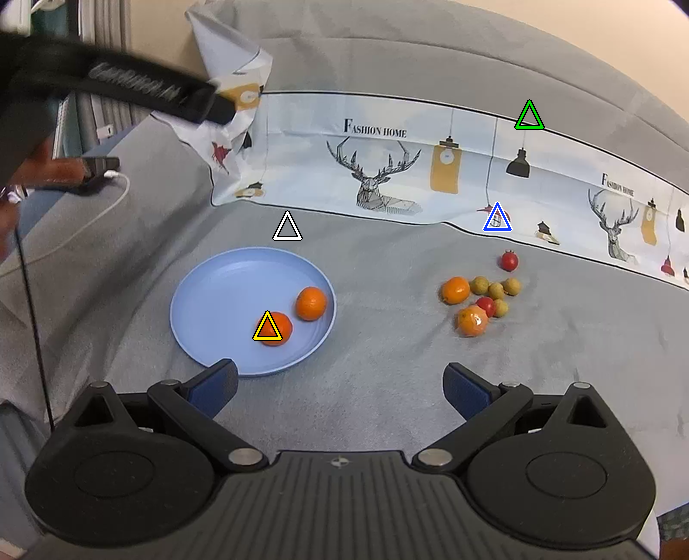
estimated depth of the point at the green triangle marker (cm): 51.7
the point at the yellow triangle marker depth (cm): 33.7
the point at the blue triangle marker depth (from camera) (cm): 56.9
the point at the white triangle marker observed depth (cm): 51.3
